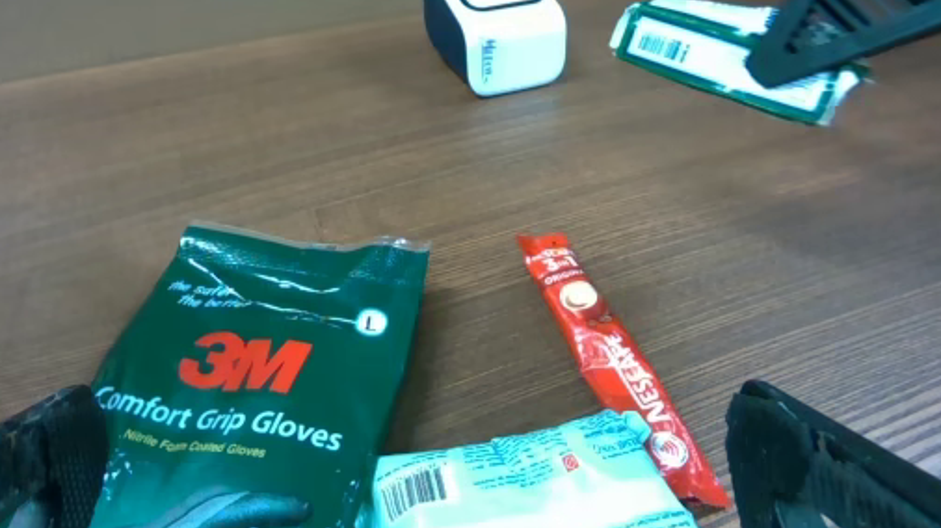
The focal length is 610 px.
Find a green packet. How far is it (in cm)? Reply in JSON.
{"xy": [685, 38], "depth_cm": 27.4}
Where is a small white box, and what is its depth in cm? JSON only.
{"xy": [495, 17], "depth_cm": 46.2}
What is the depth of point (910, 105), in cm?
46.9
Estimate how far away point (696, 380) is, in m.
0.276
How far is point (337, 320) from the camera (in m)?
0.280
